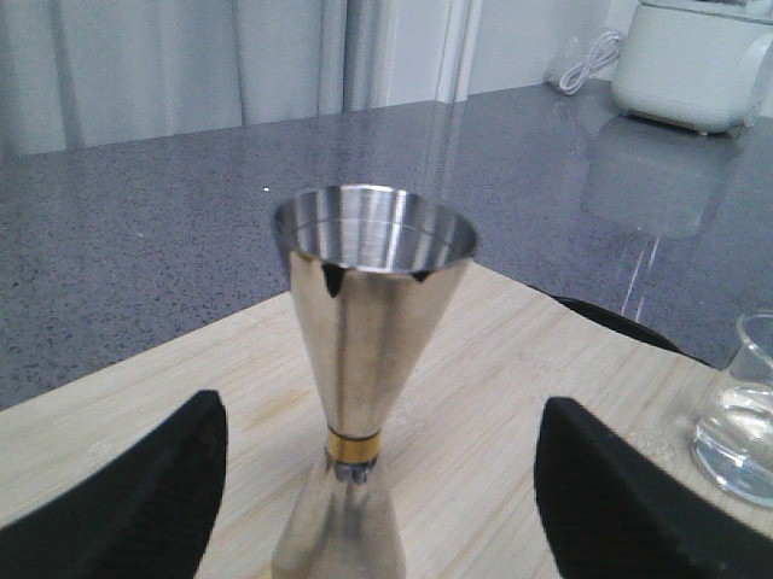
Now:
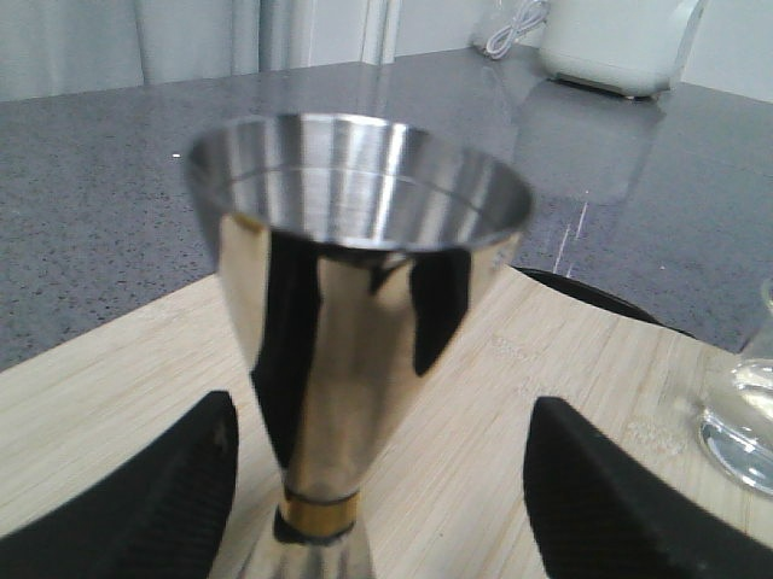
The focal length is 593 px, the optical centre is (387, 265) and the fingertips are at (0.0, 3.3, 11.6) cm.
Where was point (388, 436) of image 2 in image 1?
[392, 390]
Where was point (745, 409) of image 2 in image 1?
[733, 428]
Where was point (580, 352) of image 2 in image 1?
[597, 371]
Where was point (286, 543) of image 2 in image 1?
[330, 471]
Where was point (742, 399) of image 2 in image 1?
[728, 419]
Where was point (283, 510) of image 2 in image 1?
[327, 445]
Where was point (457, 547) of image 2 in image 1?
[466, 508]
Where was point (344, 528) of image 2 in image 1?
[368, 462]
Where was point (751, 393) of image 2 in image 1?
[738, 414]
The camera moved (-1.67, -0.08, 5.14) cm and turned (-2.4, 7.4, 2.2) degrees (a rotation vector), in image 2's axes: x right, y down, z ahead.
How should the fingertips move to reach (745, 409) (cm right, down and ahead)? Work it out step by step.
Match in image 1: (733, 428)
Lens distortion: small
Without the rotation = (733, 428) rotated by (2.4, -7.4, -2.2) degrees = (639, 381)
Shift in x = 639 - 745 = -106 px
Pixels from centre = 639 - 387 = 252 px
Depth = (focal length · move right - pixels from centre · move ahead) / shift = (593 · (-1.67) - 252 · 5.14) / (-106) = (-990.31 - 1295.28) / (-106) = -2285.59 / (-106) = 21.6 cm
Right of the camera = (x - centre x) · depth / focal length = (745 - 387) · 21.6 / 593 = 13.0 cm
Down from the camera = (y - centre y) · depth / focal length = (409 - 265) · 21.6 / 593 = 5.2 cm
Offset = (right, down, depth) - fingertips = (13.0, 5.2, 21.6) - (0.0, 3.3, 11.6) = (13.0, 1.9, 10.0) cm
Is that point where the fingertips would close? no
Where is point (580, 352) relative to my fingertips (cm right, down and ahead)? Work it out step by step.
Match in image 1: (597, 371)
Lens distortion: small
Without the rotation = (597, 371) rotated by (2.4, -7.4, -2.2) degrees = (516, 336)
Shift in x = 516 - 580 = -64 px
Pixels from centre = 516 - 387 = 129 px
Depth = (focal length · move right - pixels from centre · move ahead) / shift = (593 · (-1.67) - 129 · 5.14) / (-64) = (-990.31 - 663.06) / (-64) = -1653.37 / (-64) = 25.8 cm
Right of the camera = (x - centre x) · depth / focal length = (580 - 387) · 25.8 / 593 = 8.4 cm
Down from the camera = (y - centre y) · depth / focal length = (352 - 265) · 25.8 / 593 = 3.8 cm
Offset = (right, down, depth) - fingertips = (8.4, 3.8, 25.8) - (0.0, 3.3, 11.6) = (8.4, 0.5, 14.2) cm
Is that point where the fingertips would close? no
